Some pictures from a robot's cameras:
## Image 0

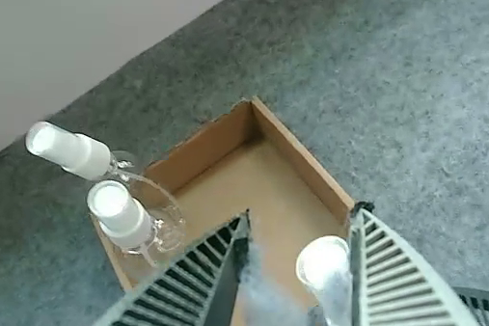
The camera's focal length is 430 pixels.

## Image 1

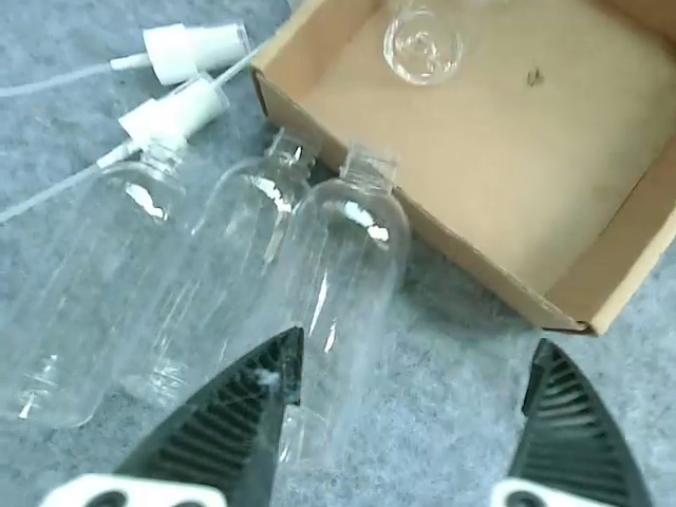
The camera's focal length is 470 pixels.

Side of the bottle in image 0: left.
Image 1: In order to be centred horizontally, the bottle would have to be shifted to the right.
